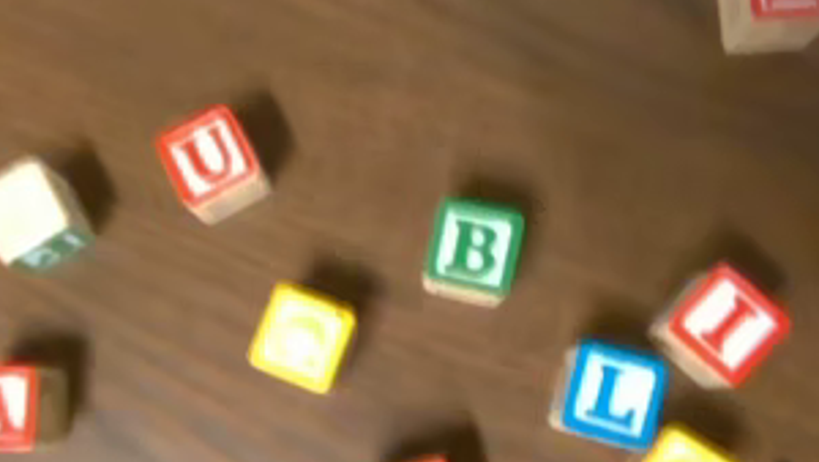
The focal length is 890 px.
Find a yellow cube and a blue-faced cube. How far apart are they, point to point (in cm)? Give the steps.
Yellow cube: pixel (298, 343), depth ≈ 31.2 cm
Blue-faced cube: pixel (607, 400), depth ≈ 29.7 cm
Offset across the image ≈ 10.5 cm
Depth offset = 31.2 - 29.7 = 1.5 cm
Total distance = √(offset across the image² + depth offset²) = √(10.5² + 1.5²) = 10.6 cm
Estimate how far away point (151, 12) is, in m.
0.37
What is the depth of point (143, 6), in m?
0.37
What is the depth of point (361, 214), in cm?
34.6
